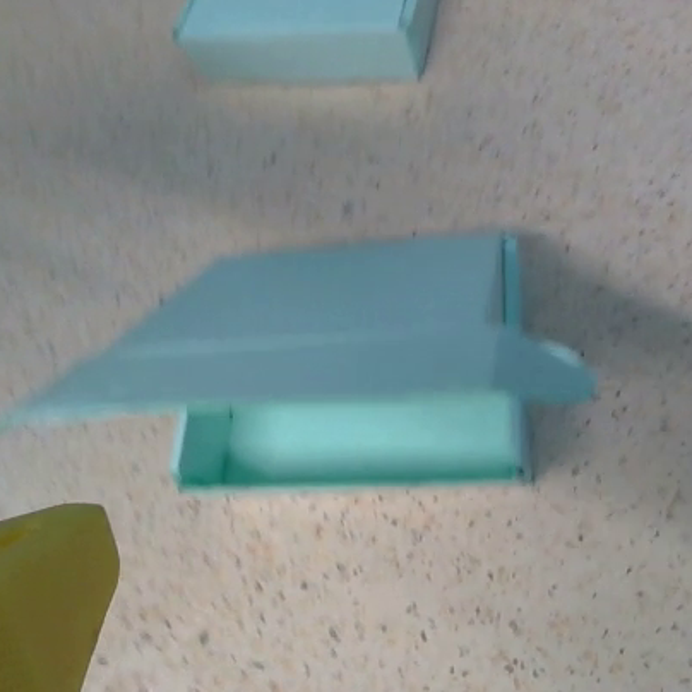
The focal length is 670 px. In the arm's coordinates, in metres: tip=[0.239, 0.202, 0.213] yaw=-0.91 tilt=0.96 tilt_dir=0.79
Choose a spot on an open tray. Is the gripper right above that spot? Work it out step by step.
Open tray: at (346, 446)
Going straight down, the gripper lands at: (538, 606)
Gap right in the image ≈ -0.083 m
Gap up in the image ≈ 0.069 m
Image right, in the arm's axes = (cos(yaw), sin(yaw)) = (cos(-0.91), sin(-0.91)) = (0.614, -0.790)
Image up, in the arm's axes = (-sin(yaw), cos(yaw)) = (0.790, 0.614)
Move = gap right × image right + gap up × image up = -0.083 × (0.614, -0.790) + 0.069 × (0.790, 0.614) = (0.004, 0.108) m
Target = tip + move = (0.239, 0.202) + (0.004, 0.108) = (0.243, 0.310) m
Length of the move = √(0.004² + 0.108²) = 0.108 m
Lined up (within 0.02 m)? 0.108 ≥ 0.02, so no
